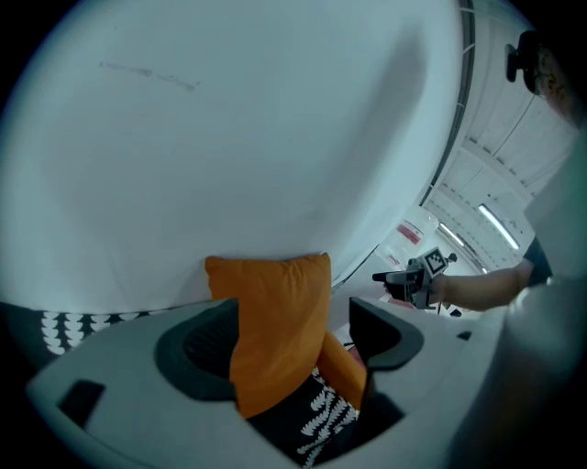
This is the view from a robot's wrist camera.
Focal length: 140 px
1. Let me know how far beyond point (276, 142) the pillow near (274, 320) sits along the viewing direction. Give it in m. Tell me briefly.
Around 0.093 m, I think.
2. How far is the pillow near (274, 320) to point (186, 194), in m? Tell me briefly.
Estimated: 0.263 m.
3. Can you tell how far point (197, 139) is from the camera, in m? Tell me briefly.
Estimated at 0.106 m.
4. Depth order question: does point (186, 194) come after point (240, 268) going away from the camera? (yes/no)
no
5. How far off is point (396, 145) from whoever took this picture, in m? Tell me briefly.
0.339 m from the camera.
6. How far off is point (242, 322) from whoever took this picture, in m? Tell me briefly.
Looks like 0.218 m.
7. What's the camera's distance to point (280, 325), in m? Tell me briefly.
Its depth is about 0.261 m.
